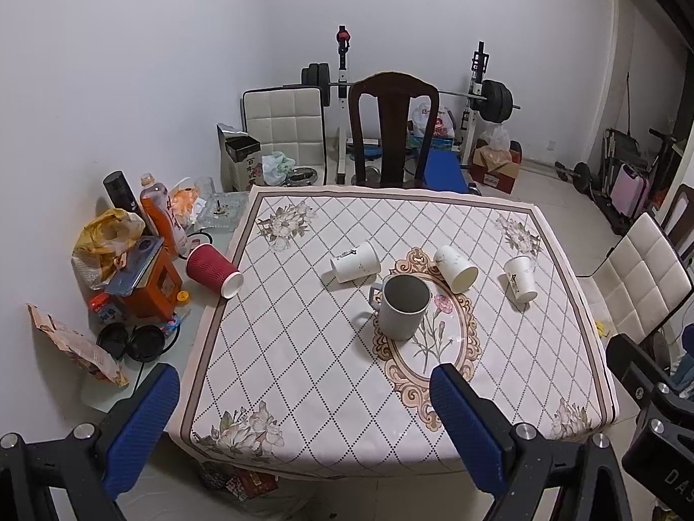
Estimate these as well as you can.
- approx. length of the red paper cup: 13.0 cm.
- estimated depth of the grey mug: 52.3 cm.
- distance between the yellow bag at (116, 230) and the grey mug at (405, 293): 60.3 cm.
